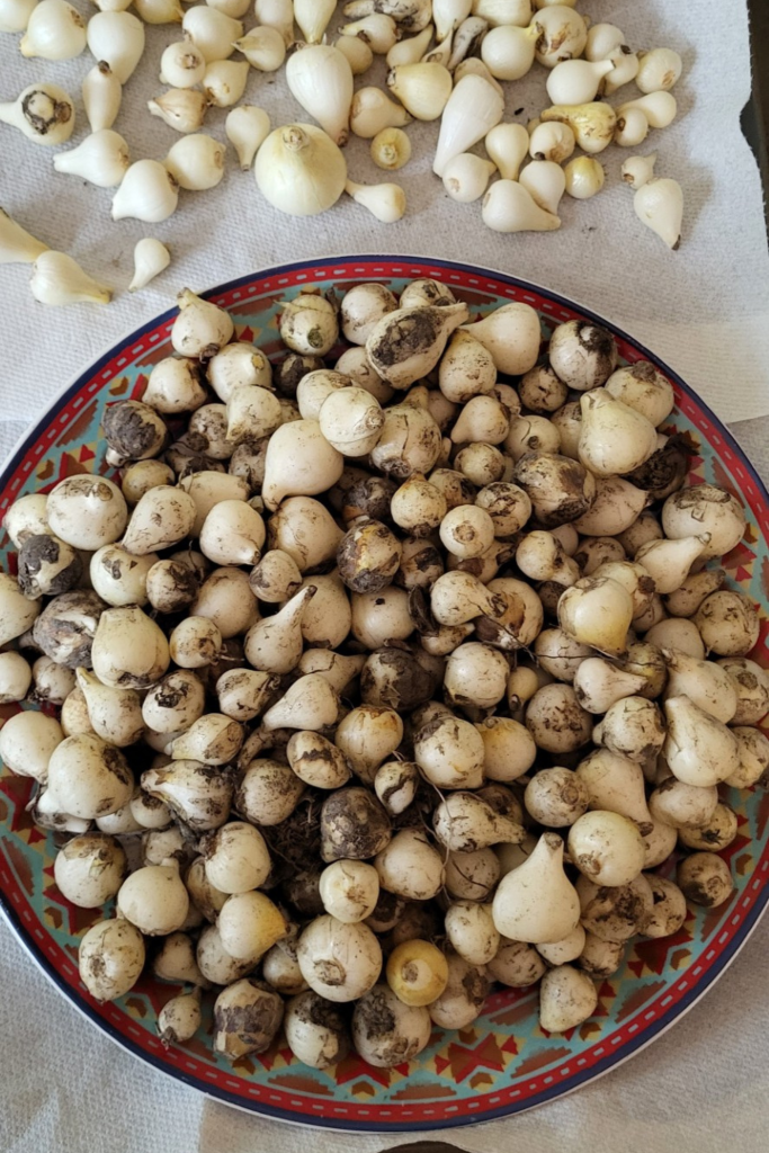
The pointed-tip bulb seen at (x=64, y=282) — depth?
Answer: Approx. 43.7 cm.
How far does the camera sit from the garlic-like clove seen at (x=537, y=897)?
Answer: Approx. 35.9 cm.
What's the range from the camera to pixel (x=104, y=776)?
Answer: Approx. 37.2 cm.
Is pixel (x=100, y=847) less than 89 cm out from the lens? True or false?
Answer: True.
